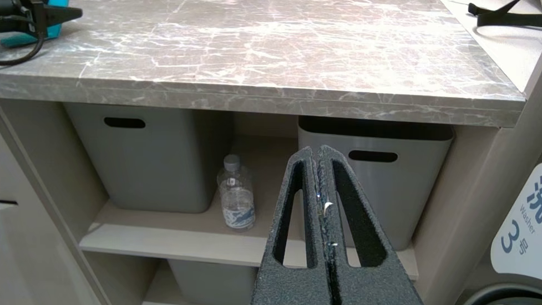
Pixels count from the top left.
Question: What would you say the width of the bottle is? [cm]
Answer: about 6.7 cm

